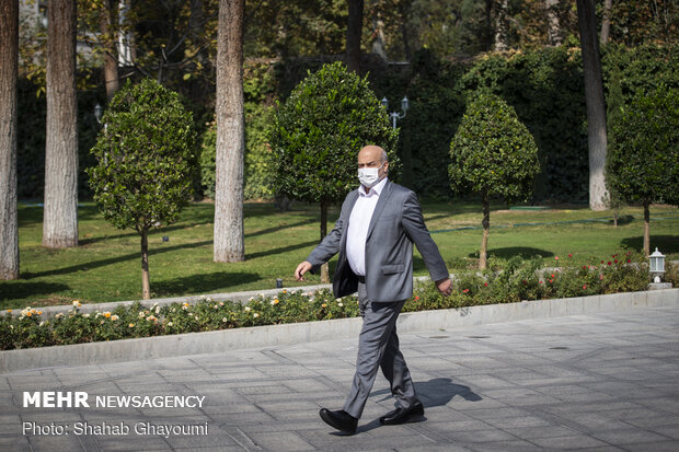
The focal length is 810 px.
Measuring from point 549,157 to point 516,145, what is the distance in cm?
1394

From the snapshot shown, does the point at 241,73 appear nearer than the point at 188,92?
Yes

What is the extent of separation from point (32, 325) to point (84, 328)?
0.52m

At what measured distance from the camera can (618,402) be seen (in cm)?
643

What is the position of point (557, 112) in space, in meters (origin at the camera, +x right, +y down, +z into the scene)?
(7.44, -3.88, 27.59)

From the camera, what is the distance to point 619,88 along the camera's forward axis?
25781 mm

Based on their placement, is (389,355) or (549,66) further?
(549,66)

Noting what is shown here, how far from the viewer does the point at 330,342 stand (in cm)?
922

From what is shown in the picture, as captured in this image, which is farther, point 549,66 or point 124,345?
point 549,66

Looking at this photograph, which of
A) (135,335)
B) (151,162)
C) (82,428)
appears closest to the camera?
(82,428)

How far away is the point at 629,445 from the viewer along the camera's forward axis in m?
5.32

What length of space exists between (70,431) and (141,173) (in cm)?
579

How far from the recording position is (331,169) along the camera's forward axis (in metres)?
12.4

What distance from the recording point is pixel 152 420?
607 centimetres

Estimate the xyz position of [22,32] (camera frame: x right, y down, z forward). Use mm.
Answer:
(-18600, -11372, 47531)

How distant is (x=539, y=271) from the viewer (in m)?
12.0

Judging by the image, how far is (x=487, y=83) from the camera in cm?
2847

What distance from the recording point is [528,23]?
3972cm

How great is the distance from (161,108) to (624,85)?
19658 millimetres

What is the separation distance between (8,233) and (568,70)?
66.0ft

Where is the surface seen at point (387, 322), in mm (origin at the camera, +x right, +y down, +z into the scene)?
(339, 687, 5773)

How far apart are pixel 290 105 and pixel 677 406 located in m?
8.05

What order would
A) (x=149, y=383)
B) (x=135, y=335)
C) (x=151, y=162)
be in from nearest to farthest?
(x=149, y=383), (x=135, y=335), (x=151, y=162)
